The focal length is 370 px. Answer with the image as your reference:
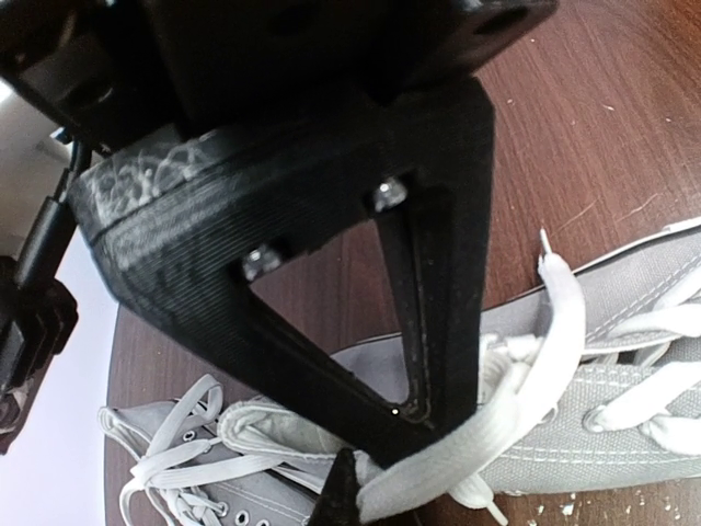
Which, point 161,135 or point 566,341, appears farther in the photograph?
point 566,341

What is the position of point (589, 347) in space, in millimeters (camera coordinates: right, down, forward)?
(59, 19, 80)

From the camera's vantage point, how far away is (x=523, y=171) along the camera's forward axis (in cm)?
16.7

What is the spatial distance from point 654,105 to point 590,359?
5.77 inches

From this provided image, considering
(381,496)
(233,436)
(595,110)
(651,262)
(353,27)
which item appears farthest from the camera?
(595,110)

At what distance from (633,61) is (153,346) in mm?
460

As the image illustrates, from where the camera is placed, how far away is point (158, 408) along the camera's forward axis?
0.208m

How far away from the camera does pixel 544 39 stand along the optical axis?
179mm

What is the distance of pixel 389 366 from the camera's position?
138 millimetres

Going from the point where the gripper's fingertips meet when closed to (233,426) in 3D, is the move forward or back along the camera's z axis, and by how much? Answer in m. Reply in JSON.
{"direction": "forward", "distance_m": 0.030}

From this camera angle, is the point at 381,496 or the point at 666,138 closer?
the point at 381,496

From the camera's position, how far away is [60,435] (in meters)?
0.349

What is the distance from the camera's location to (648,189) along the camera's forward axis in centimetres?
12.6

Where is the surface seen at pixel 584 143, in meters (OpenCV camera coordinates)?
(0.110, -0.064, 0.150)

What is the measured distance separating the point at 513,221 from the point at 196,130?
154mm

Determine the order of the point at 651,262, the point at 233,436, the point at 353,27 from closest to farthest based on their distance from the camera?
the point at 353,27
the point at 651,262
the point at 233,436

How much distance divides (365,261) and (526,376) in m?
0.138

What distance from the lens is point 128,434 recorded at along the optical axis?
20.0cm

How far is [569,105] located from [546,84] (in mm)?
21

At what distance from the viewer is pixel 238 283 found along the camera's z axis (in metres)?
0.046

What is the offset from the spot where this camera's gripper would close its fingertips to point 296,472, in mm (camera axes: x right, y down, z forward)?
(-34, 49, 74)

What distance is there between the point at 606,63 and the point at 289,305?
0.799 ft

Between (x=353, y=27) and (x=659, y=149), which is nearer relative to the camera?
(x=353, y=27)

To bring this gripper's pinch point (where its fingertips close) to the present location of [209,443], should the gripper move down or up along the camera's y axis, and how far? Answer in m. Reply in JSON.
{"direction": "down", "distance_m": 0.033}

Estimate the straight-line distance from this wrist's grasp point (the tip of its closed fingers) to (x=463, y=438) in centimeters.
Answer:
3.6

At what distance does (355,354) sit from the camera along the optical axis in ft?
0.493

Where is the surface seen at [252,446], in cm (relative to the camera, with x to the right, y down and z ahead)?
(-4.0, 6.3, 12.1)
